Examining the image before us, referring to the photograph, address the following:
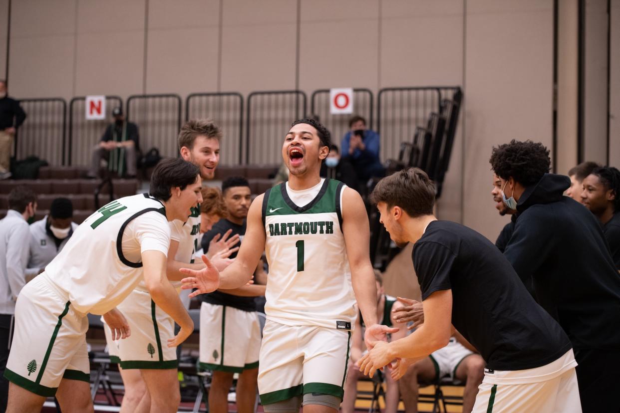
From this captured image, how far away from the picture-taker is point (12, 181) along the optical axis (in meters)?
12.1

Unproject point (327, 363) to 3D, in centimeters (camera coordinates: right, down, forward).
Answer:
(9, 78, 331)

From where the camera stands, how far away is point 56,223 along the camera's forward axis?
6.62m

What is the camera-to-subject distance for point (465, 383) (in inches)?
222

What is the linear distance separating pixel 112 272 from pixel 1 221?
2.81m

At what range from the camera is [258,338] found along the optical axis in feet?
16.8

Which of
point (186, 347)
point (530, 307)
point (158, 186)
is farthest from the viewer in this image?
point (186, 347)

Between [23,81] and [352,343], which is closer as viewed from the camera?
[352,343]

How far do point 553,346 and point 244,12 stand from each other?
10900mm

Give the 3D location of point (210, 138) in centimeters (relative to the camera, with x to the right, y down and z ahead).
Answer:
(-71, -48, 473)

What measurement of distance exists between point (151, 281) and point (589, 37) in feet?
23.9

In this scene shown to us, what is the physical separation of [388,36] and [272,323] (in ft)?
30.0

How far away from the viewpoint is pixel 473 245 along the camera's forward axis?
103 inches

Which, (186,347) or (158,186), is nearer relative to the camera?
(158,186)

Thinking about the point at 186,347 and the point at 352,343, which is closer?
the point at 352,343

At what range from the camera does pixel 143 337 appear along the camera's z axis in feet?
13.6

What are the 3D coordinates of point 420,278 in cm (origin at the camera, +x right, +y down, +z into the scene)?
(44, 29, 267)

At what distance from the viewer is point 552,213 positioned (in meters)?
3.16

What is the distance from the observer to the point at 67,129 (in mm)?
13305

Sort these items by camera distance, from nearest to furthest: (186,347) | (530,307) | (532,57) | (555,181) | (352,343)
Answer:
(530,307) < (555,181) < (352,343) < (186,347) < (532,57)

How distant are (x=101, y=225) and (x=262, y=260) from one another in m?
3.78

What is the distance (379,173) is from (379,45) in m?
2.88

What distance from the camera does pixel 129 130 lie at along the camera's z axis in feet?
39.1
